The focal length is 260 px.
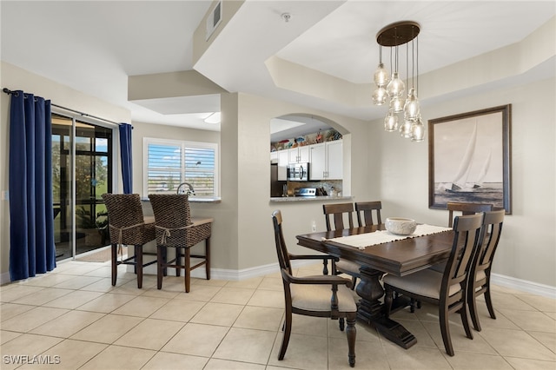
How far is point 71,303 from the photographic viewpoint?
101 inches

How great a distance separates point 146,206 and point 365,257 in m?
2.94

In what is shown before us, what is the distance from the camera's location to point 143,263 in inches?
131

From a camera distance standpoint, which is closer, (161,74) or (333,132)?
(161,74)

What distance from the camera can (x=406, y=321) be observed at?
2232 millimetres

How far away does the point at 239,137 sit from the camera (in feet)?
10.6

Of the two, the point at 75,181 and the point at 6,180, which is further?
the point at 75,181

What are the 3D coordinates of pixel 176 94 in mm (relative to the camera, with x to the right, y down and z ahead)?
(-1303, -1169, 3367)

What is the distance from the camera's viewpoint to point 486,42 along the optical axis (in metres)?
2.63

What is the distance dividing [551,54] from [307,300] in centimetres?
298

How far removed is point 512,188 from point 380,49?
217 cm

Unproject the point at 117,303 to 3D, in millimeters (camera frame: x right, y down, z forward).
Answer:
(-1571, 1162, 2562)

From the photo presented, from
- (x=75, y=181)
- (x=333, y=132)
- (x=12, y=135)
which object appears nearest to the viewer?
(x=12, y=135)

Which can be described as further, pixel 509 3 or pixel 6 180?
pixel 6 180

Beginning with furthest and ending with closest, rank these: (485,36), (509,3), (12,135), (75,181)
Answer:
(75,181) → (12,135) → (485,36) → (509,3)

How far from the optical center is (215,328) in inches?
83.8

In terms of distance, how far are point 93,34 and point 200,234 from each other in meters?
2.23

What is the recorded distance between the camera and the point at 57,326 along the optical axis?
2.15m

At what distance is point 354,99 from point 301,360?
3241 millimetres

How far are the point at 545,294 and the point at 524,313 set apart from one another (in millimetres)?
663

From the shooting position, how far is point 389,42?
251 centimetres

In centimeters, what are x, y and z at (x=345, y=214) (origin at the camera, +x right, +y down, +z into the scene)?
(114, 49, 444)

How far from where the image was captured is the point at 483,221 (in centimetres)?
183
